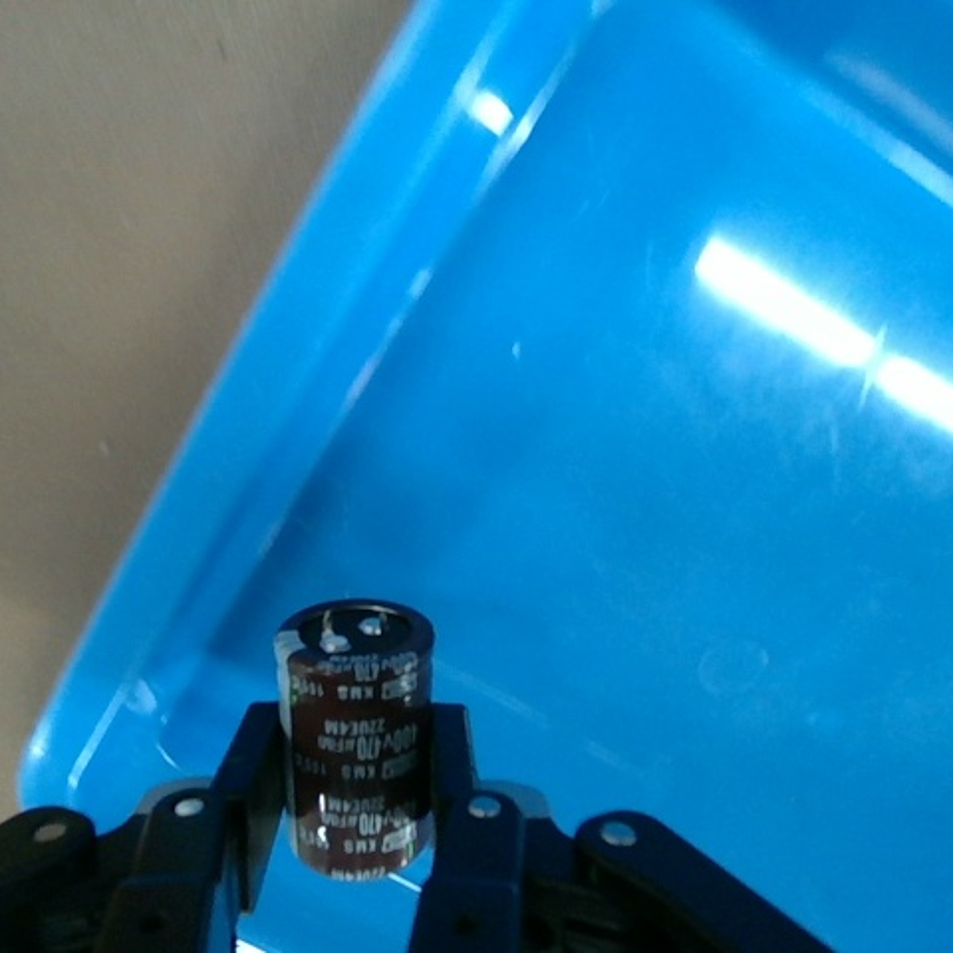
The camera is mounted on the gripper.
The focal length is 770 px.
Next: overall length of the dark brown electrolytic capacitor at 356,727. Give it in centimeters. 5.2
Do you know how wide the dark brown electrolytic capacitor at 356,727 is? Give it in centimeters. 2.7
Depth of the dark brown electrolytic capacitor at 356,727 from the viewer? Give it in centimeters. 13.6
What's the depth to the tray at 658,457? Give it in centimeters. 16.7
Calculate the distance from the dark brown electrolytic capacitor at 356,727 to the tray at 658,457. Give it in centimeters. 8.6
